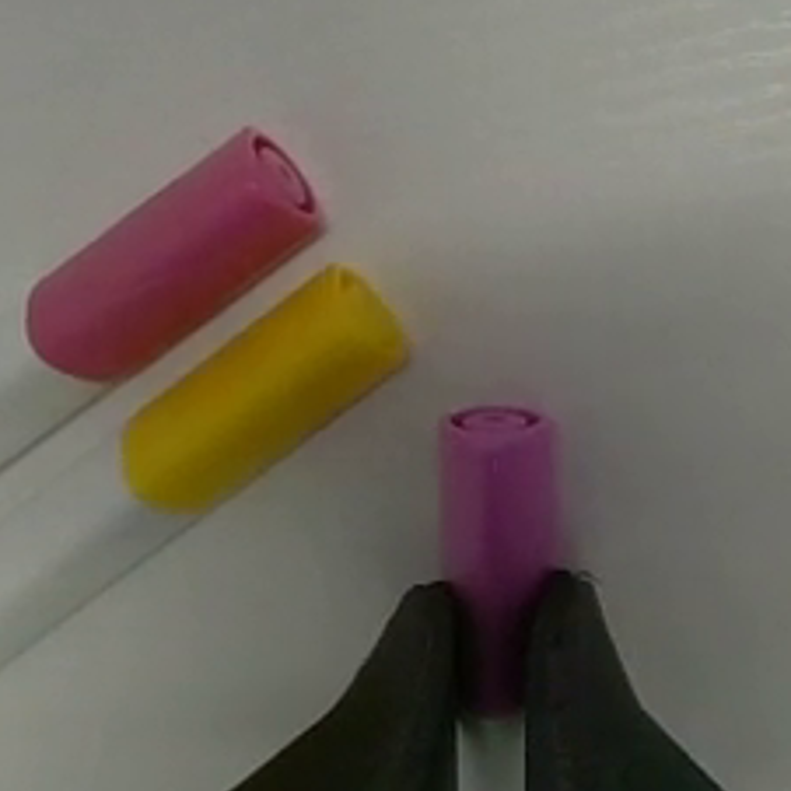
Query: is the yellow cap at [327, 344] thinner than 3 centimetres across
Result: yes
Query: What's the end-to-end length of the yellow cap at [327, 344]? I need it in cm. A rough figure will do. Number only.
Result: 3
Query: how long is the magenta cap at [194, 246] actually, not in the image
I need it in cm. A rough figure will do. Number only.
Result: 3
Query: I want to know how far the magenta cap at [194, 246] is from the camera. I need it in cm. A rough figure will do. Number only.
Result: 13
